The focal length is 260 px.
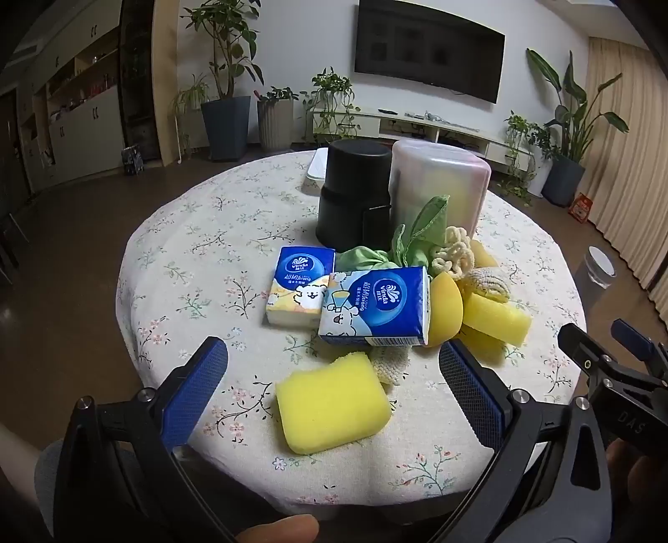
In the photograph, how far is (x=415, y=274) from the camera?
0.170m

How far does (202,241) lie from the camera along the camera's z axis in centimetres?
29.4

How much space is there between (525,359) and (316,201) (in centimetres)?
34.5

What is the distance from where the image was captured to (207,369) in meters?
0.088

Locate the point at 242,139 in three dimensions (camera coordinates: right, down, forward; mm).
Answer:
(-730, -1046, 1843)

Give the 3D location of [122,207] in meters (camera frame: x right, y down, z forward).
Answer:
(-1.471, -0.416, 1.335)

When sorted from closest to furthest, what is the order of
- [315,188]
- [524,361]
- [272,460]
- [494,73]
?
[272,460] → [524,361] → [315,188] → [494,73]

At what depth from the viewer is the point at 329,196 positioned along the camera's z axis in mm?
269

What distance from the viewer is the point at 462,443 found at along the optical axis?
0.133 metres

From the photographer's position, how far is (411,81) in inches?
66.86

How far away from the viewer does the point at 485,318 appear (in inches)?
7.03

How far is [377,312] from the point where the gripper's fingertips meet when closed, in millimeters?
46

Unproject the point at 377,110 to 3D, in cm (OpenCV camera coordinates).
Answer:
(37.6, -128.9, 181.8)

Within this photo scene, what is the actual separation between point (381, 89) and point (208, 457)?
2.366 metres

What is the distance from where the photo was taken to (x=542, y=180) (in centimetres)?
181.1

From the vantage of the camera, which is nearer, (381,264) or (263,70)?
(381,264)

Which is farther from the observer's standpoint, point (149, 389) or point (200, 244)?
point (200, 244)

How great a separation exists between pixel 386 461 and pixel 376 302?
109 millimetres

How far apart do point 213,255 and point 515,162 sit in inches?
97.43

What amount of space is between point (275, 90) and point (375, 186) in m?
1.875

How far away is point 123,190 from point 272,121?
1.362m

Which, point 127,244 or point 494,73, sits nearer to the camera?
point 127,244

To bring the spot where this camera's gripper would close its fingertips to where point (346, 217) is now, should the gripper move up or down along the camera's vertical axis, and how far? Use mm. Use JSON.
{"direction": "up", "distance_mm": 87}

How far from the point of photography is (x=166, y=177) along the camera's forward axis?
1.683 meters

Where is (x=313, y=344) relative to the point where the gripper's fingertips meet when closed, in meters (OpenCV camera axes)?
(-0.014, 0.027, 0.069)

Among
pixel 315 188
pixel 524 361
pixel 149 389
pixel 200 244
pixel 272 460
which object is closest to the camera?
pixel 149 389

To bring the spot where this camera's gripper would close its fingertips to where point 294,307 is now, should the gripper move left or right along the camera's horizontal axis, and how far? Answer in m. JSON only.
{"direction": "left", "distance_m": 0.028}
